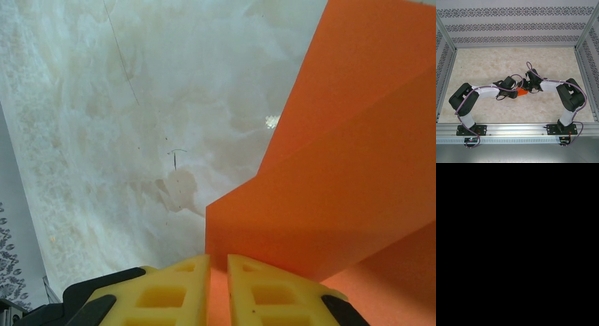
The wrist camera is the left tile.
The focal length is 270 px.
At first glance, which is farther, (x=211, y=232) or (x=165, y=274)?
(x=211, y=232)

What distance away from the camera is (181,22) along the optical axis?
0.404ft

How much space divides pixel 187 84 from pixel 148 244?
0.405ft

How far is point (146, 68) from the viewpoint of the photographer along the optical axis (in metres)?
0.150

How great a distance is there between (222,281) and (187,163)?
0.066m

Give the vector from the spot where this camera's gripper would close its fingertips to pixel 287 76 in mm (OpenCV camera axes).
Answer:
(24, -67, 1)

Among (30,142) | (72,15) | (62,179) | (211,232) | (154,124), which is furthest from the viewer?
(30,142)

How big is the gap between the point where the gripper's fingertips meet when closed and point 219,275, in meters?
0.007

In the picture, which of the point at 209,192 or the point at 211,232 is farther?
the point at 209,192

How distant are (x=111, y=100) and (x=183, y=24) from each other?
9.0 cm

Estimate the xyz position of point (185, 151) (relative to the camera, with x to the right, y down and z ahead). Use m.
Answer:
(-0.017, -0.007, 0.142)

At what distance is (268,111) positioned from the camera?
0.103 m

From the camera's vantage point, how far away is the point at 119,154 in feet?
0.643

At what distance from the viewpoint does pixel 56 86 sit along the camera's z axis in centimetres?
25.8

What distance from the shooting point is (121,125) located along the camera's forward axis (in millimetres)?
184

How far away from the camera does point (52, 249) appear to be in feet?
1.474

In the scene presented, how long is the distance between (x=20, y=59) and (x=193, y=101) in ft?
1.056

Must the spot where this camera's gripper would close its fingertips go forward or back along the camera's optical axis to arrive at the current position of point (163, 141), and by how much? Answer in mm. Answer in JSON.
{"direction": "forward", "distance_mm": 60}

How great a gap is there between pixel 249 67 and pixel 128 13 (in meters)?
0.092

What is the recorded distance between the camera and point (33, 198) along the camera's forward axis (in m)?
0.467

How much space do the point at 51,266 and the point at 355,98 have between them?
58.2 centimetres

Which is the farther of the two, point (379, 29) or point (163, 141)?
point (163, 141)

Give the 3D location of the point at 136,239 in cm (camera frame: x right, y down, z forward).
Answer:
(-6.4, 5.7, 20.8)

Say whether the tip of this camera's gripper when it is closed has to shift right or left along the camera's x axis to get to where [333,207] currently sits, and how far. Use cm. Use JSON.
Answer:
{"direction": "right", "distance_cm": 2.7}

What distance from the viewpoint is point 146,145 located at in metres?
0.168

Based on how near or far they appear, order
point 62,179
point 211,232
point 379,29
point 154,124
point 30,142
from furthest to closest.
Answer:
point 30,142, point 62,179, point 154,124, point 211,232, point 379,29

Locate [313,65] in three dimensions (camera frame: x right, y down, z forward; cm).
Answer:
(3.0, -3.2, 8.4)
